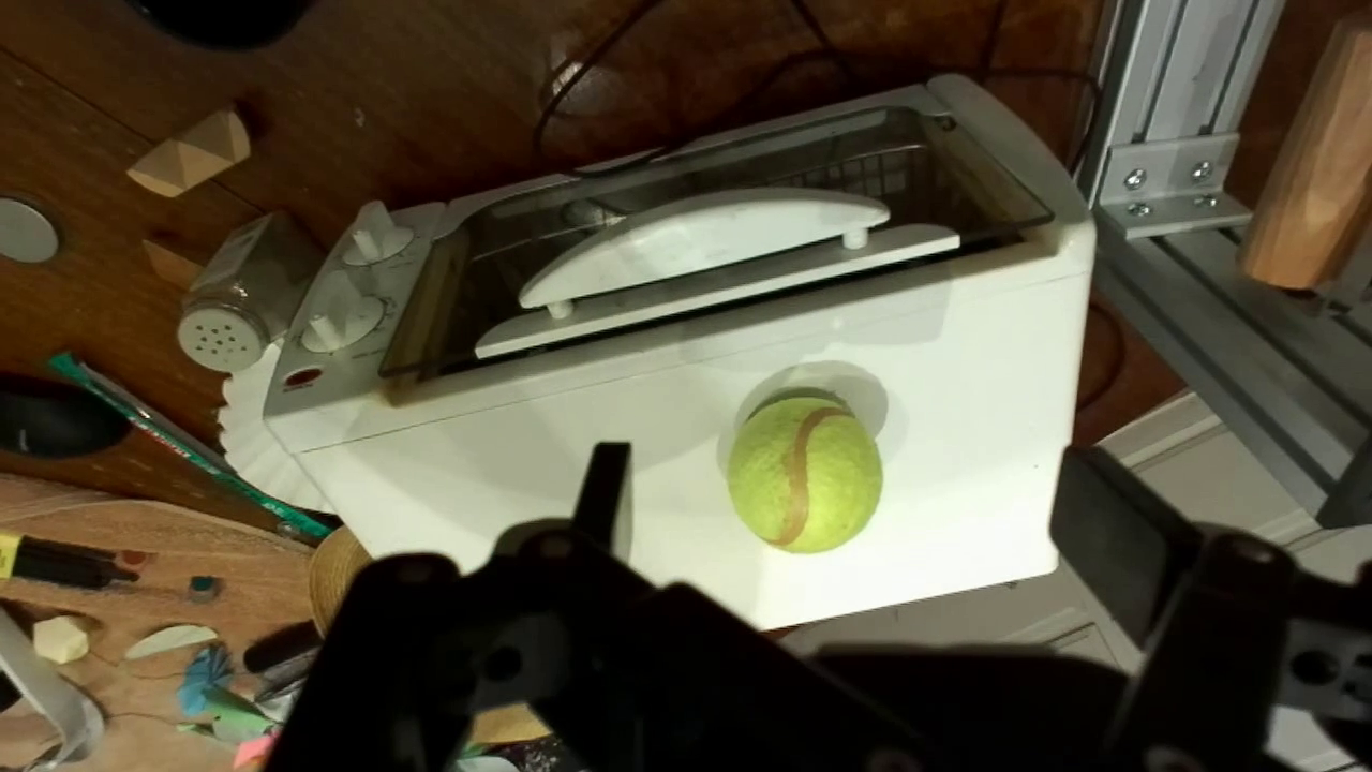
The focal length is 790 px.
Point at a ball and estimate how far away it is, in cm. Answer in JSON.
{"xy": [802, 457], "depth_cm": 30.8}
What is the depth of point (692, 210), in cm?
29.2
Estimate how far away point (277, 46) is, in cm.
42.0
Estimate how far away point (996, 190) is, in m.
0.349
